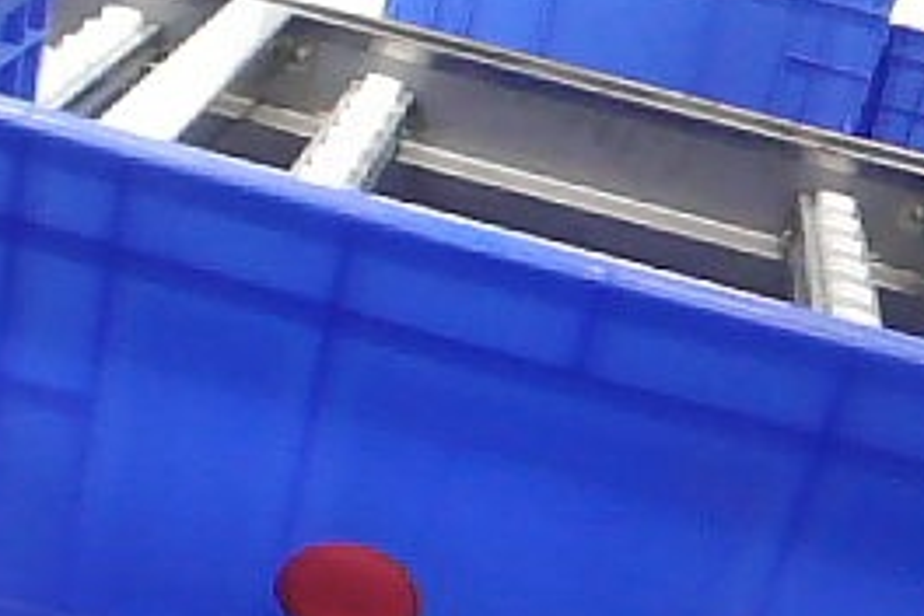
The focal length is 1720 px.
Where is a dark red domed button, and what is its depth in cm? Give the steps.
Position in the image: (341, 589)
Endpoints: (278, 595), (418, 595)
Size in pixels = 418 - 278 = 140 px
Real size ~ 3.7 cm
Depth = focal length * real size / size in pixels = 1720 * 3.7 / 140 = 45.5 cm
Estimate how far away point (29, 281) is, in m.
0.486
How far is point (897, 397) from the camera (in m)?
0.455
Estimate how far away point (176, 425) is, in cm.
49.7
